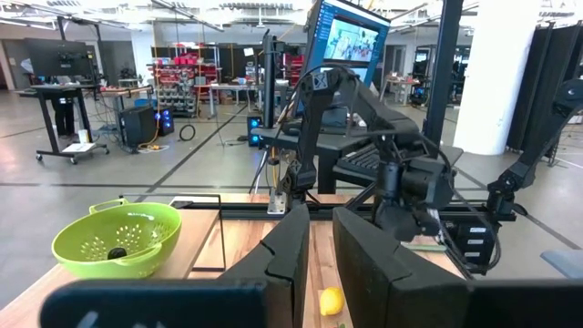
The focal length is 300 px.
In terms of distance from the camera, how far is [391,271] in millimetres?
62

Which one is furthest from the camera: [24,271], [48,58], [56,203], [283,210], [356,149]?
[48,58]

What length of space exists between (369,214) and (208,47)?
4.477 metres

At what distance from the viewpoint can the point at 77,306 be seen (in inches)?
1.41

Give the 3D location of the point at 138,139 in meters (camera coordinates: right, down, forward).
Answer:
(-1.935, -0.339, 3.659)

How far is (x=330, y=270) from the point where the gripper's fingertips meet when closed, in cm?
46.8

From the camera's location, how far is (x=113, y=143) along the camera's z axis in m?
3.655

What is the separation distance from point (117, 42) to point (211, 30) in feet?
4.627

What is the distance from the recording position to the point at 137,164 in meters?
3.113

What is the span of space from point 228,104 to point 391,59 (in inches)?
104.25

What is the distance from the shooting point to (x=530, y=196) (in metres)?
2.501

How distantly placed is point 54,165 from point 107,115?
4.693ft

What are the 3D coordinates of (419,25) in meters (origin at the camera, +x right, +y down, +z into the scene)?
(1.731, -1.959, 4.038)

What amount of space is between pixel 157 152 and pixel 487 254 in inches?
132.59

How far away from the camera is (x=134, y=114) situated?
3.569 metres

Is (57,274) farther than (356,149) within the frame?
No

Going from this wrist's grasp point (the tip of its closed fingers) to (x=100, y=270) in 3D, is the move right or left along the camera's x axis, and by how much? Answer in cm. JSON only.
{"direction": "left", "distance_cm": 24.7}

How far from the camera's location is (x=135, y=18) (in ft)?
13.861

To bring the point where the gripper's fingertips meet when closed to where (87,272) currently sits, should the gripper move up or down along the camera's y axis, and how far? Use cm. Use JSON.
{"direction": "down", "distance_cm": 11.2}

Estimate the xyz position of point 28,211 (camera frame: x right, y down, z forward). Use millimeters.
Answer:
(-2056, 347, 2260)

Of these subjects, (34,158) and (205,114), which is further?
(205,114)

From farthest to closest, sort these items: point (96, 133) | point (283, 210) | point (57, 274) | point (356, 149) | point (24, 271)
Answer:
point (96, 133) → point (24, 271) → point (356, 149) → point (283, 210) → point (57, 274)

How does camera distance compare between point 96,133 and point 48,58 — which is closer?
point 48,58

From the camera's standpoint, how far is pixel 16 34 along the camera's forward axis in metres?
4.135

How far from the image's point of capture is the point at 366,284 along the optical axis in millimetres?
71

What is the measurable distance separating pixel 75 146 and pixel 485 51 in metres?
4.679

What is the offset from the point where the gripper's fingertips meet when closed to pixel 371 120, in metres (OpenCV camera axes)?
(0.116, -0.095, 0.373)
